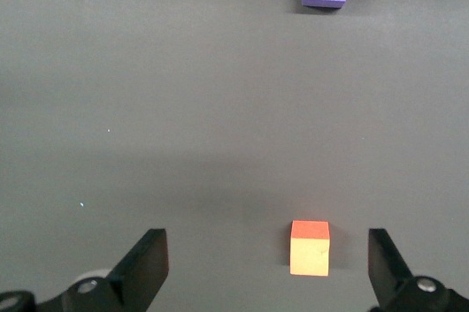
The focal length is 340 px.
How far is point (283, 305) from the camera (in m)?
0.617
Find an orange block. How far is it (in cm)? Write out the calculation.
Pixel: (310, 235)
Opposite edges: (308, 275), (311, 221)
Apparent span = √((311 - 308)² + (275 - 221)²) = 54 px
Actual span ≈ 8.4 cm
Distance = focal length · actual span / apparent span = 340 · 8.4 / 54 = 52.9 cm
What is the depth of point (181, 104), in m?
0.568
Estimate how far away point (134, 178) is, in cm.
59.7
